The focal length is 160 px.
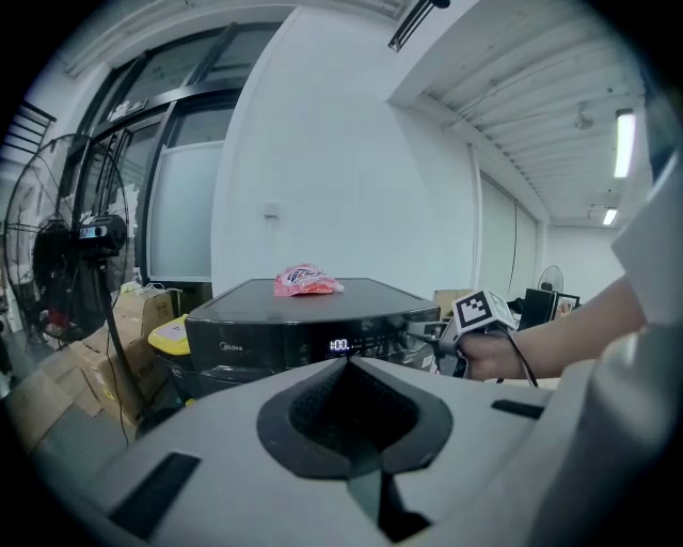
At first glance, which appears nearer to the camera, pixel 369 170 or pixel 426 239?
pixel 369 170

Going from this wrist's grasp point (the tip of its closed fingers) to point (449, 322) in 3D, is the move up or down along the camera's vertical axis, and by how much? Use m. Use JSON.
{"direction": "down", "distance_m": 0.027}

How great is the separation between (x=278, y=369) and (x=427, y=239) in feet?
4.446

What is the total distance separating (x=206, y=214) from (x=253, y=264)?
73.8cm

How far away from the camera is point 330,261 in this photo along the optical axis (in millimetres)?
1036

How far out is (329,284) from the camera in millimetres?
512

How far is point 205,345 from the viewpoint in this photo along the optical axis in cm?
23.3

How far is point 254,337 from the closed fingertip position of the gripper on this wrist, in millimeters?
222

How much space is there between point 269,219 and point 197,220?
2.572 ft

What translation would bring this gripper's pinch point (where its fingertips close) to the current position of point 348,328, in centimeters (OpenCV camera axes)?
(0.1, 4.5, 18.2)

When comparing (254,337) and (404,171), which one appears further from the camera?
(404,171)

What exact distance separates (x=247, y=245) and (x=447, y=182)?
1753 mm

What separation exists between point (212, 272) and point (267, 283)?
1.798 feet

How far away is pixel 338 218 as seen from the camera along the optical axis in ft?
3.317

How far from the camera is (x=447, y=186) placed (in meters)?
1.240

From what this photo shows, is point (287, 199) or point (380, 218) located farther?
point (380, 218)

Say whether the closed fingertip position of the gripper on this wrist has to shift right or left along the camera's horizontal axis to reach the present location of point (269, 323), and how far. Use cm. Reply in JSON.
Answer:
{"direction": "left", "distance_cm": 13.6}

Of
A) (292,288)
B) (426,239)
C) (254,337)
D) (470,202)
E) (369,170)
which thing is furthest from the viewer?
(470,202)

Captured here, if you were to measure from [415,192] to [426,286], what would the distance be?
78.8 cm

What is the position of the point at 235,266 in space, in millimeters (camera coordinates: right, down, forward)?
(-667, -59, 881)

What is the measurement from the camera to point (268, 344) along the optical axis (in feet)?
0.842

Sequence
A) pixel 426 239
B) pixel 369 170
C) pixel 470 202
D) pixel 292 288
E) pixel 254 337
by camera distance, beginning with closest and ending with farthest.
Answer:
pixel 254 337, pixel 292 288, pixel 369 170, pixel 426 239, pixel 470 202

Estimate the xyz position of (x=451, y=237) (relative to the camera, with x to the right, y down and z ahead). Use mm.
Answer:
(1012, -361, 1320)

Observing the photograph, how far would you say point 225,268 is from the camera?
86.0 cm

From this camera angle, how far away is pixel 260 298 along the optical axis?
39.7 centimetres

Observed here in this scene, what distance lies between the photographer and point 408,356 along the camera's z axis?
0.341 m

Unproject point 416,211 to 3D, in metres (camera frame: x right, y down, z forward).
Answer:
(0.583, -0.521, 1.169)
